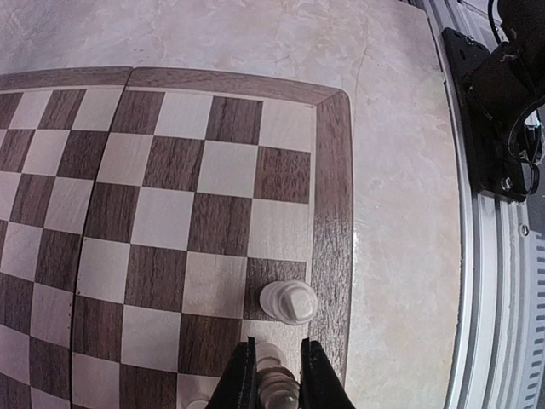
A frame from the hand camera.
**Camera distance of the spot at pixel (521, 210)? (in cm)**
about 21.1 centimetres

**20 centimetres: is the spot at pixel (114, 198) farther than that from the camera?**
no

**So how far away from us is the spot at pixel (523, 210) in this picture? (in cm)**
about 21.1 centimetres

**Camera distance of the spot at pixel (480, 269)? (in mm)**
about 190 millimetres

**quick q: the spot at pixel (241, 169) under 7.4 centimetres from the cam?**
no

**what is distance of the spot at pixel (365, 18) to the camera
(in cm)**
about 25.2 centimetres

